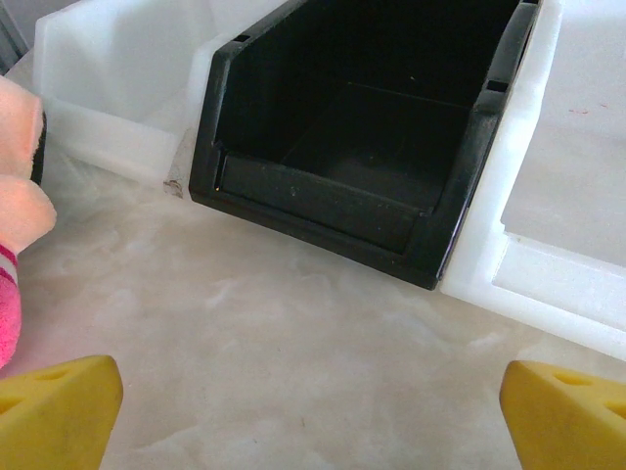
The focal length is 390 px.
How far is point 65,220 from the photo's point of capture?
0.723 feet

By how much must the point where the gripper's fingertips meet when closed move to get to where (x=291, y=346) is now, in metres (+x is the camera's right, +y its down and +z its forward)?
(-0.007, 0.011, 0.069)

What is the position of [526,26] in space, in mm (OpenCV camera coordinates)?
(97, -93, 168)

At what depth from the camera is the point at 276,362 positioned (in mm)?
159

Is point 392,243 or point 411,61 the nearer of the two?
point 392,243

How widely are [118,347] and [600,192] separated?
255mm

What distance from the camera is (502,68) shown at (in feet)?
0.480

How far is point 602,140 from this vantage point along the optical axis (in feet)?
0.758

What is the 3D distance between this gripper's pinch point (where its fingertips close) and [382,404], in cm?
6.5

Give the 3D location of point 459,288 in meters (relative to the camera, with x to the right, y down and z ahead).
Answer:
(0.056, 0.018, 0.142)

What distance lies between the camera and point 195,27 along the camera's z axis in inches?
11.71

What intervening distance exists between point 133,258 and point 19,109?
0.089 m

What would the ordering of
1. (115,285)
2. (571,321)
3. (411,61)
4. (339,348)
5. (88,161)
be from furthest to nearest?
1. (411,61)
2. (88,161)
3. (115,285)
4. (339,348)
5. (571,321)

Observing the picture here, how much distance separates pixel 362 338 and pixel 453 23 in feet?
0.615

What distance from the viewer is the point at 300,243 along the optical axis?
199 millimetres

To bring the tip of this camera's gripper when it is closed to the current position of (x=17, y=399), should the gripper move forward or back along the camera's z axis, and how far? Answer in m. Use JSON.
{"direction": "back", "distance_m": 0.023}

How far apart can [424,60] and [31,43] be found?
41.4cm

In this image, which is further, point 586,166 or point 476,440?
point 586,166

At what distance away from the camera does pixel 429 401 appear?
145 millimetres

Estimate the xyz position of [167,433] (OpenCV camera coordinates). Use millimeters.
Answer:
(-52, 73, 143)

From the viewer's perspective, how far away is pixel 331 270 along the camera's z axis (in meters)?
0.187

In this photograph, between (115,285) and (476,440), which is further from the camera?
(115,285)

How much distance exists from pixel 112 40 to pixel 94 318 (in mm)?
177

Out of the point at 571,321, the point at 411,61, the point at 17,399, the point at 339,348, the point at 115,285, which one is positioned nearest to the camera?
the point at 17,399

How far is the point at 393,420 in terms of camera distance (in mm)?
142

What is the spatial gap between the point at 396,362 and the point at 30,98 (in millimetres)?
216

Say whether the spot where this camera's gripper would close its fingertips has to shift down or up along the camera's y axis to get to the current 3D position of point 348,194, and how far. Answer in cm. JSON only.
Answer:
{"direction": "up", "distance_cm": 5.1}
